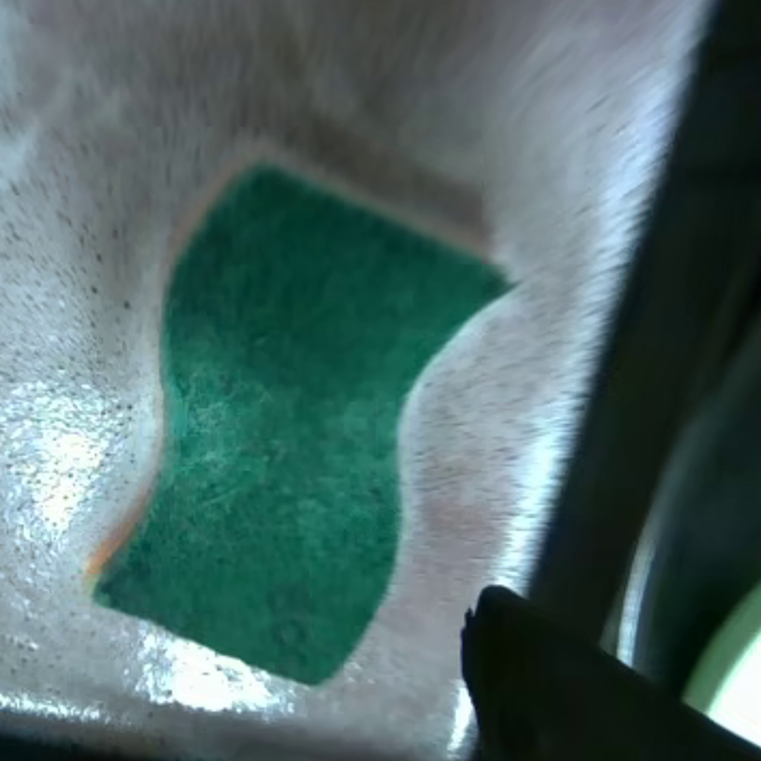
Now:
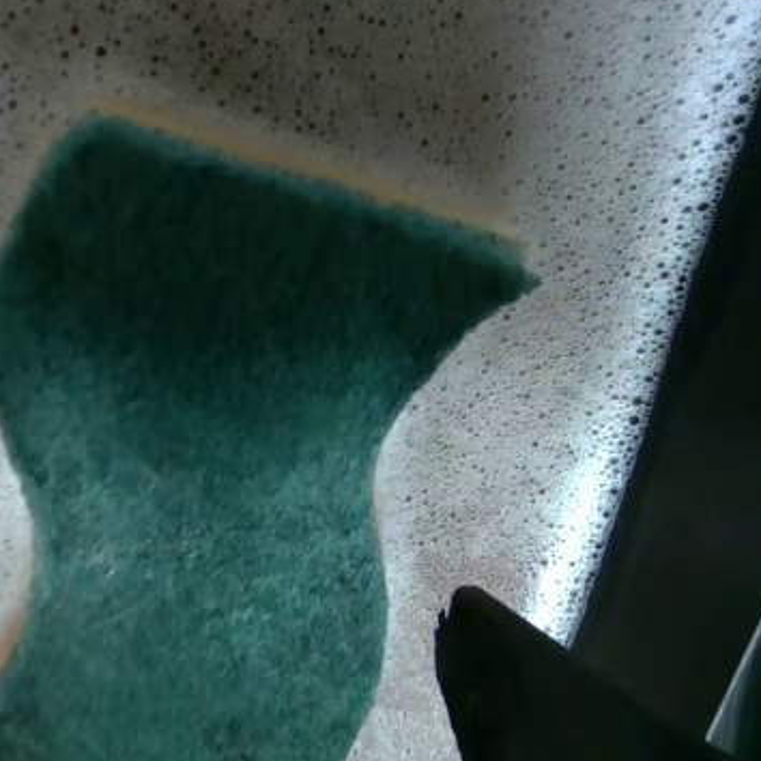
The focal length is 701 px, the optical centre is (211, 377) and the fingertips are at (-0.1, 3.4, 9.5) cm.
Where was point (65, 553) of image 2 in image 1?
[188, 450]
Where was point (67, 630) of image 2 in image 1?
[180, 508]
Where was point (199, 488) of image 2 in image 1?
[294, 401]
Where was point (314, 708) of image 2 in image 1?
[346, 589]
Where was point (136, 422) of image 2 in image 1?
[260, 353]
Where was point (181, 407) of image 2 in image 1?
[292, 344]
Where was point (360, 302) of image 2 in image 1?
[406, 289]
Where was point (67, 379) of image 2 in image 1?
[218, 320]
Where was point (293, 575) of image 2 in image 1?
[343, 481]
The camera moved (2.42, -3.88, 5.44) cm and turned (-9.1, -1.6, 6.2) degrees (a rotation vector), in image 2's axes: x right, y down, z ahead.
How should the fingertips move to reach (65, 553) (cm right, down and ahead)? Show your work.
Match in image 1: (188, 450)
Lens distortion: small
Corrected for the turn = (188, 450) rotated by (9.1, 1.6, -6.2) degrees = (210, 340)
Shift in y = 340 - 553 = -213 px
Pixels from centre = 340 - 377 = -37 px
Depth = (focal length × move down - pixels from centre × move ahead) / shift = (701 × (-3.88) - (-37) × 5.44) / (-213) = (-2719.88 - (-201.28)) / (-213) = -2518.6 / (-213) = 11.8 cm
Right of the camera = (x - centre x) × depth / focal length = (65 - 211) × 11.8 / 701 = -2.5 cm
Down from the camera = (y - centre y) × depth / focal length = (553 - 377) × 11.8 / 701 = 3.0 cm
Offset = (right, down, depth) - fingertips = (-2.5, 3.0, 11.8) - (-0.1, 3.4, 9.5) = (-2.4, -0.4, 2.3) cm
Between the fingers? no
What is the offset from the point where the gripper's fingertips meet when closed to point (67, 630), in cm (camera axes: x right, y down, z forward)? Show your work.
Match in image 1: (180, 508)
Lens distortion: small
Corrected for the turn = (180, 508) rotated by (9.1, 1.6, -6.2) degrees = (208, 397)
Shift in y = 397 - 630 = -233 px
Pixels from centre = 397 - 377 = 20 px
Depth = (focal length × move down - pixels from centre × move ahead) / shift = (701 × (-3.88) - 20 × 5.44) / (-233) = (-2719.88 - 108.8) / (-233) = -2828.68 / (-233) = 12.1 cm
Right of the camera = (x - centre x) × depth / focal length = (67 - 211) × 12.1 / 701 = -2.5 cm
Down from the camera = (y - centre y) × depth / focal length = (630 - 377) × 12.1 / 701 = 4.4 cm
Offset = (right, down, depth) - fingertips = (-2.5, 4.4, 12.1) - (-0.1, 3.4, 9.5) = (-2.4, 1.0, 2.6) cm
Between the fingers? no
